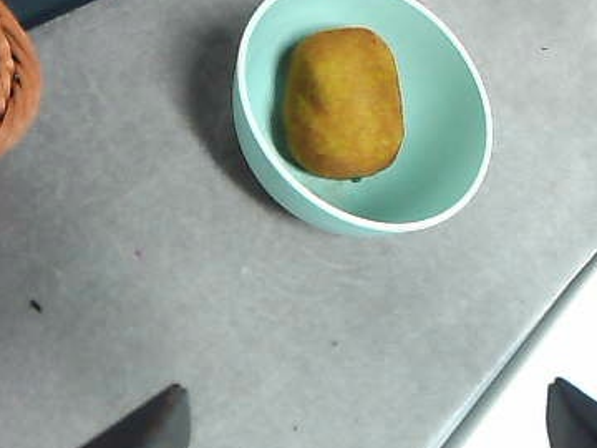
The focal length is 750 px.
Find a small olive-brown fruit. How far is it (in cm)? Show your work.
Pixel: (344, 102)
Opposite edges: (343, 27), (343, 180)
Size in the image = 180 - 27 = 153 px
Real size ≈ 6.9 cm
Distance = focal length * real size / size in the image = 750 * 6.9 / 153 = 33.8 cm
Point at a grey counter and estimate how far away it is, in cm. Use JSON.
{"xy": [161, 304], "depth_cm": 30.7}
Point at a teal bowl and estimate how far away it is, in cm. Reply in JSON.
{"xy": [466, 178], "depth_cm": 33.8}
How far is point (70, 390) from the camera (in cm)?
28.2
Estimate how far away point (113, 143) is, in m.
0.320
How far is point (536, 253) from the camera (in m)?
0.404
